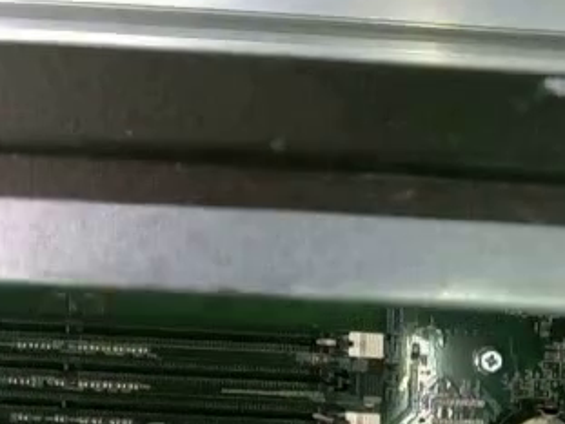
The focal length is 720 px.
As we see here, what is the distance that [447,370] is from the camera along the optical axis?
0.21 metres

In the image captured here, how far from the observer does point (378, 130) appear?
0.188 feet

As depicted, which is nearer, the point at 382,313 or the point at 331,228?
the point at 331,228

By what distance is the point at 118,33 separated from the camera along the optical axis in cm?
23.8

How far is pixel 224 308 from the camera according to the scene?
0.20 m

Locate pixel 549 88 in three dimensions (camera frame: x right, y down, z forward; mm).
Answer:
(20, -9, 60)

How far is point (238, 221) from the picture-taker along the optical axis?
0.06 meters

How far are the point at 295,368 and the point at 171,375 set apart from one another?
34 millimetres

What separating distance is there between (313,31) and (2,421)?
157mm

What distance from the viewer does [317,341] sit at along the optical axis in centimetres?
20.2

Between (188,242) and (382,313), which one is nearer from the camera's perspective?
(188,242)

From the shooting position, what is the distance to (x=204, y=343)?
0.648 feet

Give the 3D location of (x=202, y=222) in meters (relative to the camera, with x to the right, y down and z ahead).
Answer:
(-0.006, 0.001, 0.055)

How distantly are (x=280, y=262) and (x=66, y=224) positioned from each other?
0.02 m

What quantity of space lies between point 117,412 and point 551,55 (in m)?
0.18

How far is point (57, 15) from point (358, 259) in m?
0.21

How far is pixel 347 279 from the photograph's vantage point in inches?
2.23

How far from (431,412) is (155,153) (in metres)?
0.17

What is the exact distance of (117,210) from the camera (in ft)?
0.18

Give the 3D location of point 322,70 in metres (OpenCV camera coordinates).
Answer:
(0.003, -0.011, 0.057)
